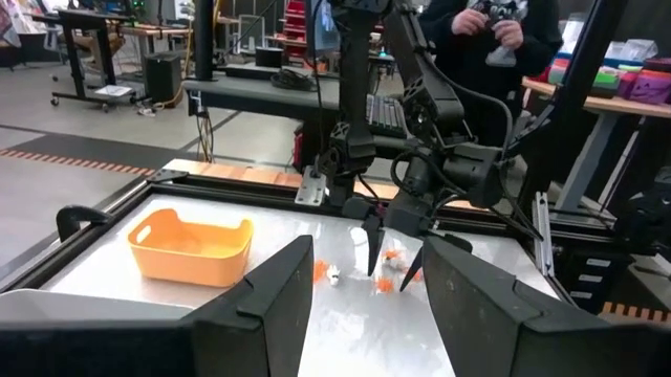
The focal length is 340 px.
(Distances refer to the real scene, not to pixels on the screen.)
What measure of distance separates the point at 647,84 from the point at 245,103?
2131 millimetres

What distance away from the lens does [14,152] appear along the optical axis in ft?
8.46

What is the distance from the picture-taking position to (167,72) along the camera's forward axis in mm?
3788

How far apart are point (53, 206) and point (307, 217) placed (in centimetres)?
215.3

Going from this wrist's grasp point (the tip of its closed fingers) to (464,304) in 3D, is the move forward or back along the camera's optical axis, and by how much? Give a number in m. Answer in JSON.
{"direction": "back", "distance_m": 0.032}

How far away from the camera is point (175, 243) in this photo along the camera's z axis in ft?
1.68

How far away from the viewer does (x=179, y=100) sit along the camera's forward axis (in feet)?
13.91

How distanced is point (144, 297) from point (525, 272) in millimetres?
579

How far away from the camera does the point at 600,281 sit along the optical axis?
68.2cm

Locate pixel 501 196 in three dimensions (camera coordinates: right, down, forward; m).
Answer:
(0.209, 0.006, 0.434)

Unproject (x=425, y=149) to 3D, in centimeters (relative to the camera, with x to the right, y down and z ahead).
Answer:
(11.6, -5.7, 45.4)

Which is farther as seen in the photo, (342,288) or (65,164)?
(65,164)

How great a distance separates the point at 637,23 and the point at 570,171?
3.636ft

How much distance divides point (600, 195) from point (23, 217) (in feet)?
12.15

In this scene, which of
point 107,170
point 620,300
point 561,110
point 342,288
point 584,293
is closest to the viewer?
point 342,288

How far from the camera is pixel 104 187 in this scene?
2.28 metres

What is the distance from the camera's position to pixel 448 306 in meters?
0.09

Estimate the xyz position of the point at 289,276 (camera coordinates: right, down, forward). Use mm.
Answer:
(-11, 19, 75)

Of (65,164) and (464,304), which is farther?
(65,164)

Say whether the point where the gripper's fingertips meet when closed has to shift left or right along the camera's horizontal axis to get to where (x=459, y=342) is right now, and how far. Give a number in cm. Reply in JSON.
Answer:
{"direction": "right", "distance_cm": 1.9}

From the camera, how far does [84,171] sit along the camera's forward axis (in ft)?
8.01

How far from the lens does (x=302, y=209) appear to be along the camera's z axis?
659mm

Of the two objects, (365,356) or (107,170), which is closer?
(365,356)

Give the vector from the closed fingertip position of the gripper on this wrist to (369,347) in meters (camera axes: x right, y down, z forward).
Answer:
(0.026, 0.164, 0.289)

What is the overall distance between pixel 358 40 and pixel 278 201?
32.2 centimetres

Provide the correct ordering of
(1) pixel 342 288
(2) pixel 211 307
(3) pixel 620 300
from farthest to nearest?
(3) pixel 620 300
(1) pixel 342 288
(2) pixel 211 307

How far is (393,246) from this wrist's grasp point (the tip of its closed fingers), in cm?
49.3
